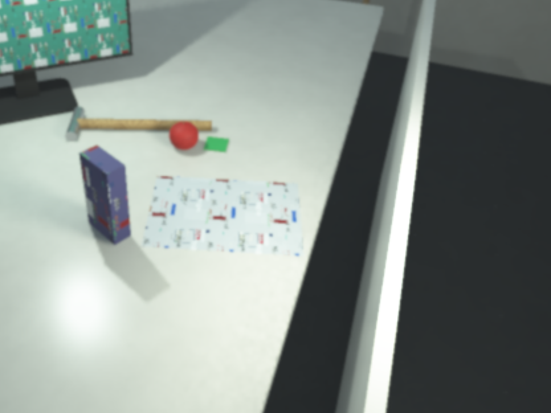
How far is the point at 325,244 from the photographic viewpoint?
7.142 ft

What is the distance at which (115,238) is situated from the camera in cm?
107.0

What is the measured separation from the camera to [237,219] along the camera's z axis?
1162 mm

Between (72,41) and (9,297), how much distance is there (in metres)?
0.682

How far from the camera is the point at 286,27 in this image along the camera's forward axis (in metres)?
1.860

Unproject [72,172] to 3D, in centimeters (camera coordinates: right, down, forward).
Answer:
(-43.2, -7.0, 122.4)

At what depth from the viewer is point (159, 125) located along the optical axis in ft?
4.434

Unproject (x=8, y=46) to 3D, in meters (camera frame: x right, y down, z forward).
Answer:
(-0.622, -0.370, 1.302)

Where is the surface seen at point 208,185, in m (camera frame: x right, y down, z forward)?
(-0.140, -0.043, 1.230)

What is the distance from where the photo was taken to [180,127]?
50.32 inches

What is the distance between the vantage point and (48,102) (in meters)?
1.405

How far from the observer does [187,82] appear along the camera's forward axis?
5.080 feet

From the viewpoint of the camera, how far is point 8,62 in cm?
132.6
